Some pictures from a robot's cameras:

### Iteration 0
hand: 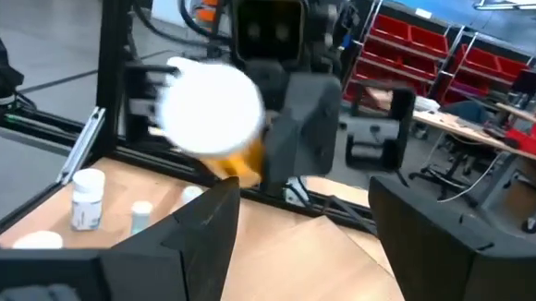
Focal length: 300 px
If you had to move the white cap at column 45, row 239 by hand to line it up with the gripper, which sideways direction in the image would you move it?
Right.


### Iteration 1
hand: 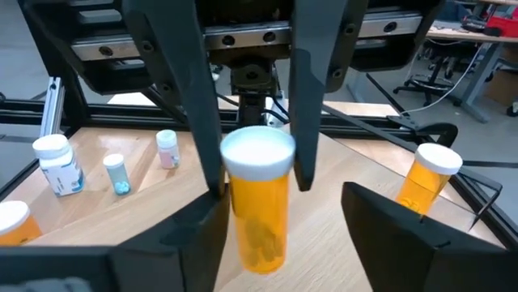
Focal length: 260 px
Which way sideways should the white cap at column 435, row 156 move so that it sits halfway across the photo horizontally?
Left.

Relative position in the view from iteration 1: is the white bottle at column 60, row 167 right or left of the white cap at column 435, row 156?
Left.

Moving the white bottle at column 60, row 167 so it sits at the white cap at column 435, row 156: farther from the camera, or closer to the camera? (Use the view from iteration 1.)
Closer.

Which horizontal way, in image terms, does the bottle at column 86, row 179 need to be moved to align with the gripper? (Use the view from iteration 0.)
Right.

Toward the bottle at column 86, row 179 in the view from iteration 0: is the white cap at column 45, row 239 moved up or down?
Up.

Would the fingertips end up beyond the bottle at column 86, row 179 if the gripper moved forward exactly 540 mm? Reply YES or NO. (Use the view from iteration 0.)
YES.

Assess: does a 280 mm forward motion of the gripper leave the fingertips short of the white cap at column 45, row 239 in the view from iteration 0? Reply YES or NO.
NO.

